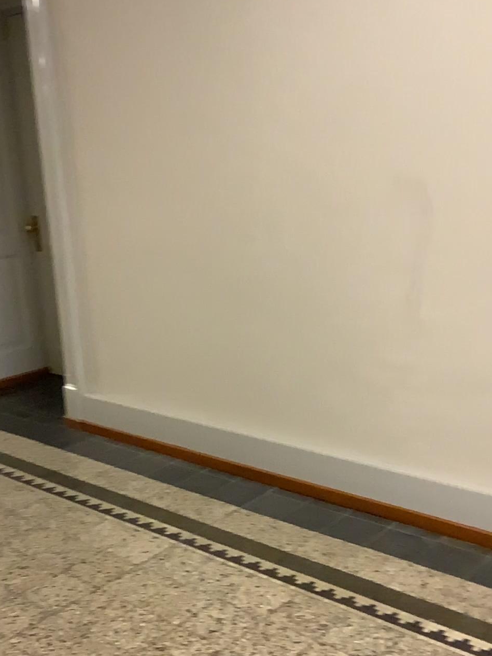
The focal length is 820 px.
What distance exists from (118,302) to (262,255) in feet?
3.28

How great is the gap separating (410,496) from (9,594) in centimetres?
158

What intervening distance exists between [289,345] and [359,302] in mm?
409

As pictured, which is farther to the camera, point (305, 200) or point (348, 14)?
point (305, 200)

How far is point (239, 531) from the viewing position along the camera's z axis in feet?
10.8

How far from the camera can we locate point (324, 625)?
2.63 metres

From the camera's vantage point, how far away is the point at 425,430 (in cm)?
322

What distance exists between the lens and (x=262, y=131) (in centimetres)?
344

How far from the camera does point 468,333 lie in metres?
3.04

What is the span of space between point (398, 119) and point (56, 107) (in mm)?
1861

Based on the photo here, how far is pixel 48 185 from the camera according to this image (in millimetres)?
4285

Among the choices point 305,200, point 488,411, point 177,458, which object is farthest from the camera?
point 177,458

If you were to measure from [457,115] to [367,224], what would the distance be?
0.52 m

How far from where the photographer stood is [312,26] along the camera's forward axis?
10.5 ft

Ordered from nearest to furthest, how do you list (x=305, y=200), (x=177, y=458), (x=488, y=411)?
1. (x=488, y=411)
2. (x=305, y=200)
3. (x=177, y=458)

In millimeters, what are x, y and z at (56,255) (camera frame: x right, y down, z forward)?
(-1014, -386, 4381)

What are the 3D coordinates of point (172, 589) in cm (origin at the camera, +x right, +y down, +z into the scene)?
(-26, 94, 288)

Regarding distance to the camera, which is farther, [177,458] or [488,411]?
[177,458]

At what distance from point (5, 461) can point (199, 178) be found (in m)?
1.74

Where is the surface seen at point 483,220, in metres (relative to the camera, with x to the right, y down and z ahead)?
(0.82, -0.37, 2.93)

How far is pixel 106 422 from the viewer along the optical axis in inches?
172

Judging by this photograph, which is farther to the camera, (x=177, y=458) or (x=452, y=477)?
(x=177, y=458)

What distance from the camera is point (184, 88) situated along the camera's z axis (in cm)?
367
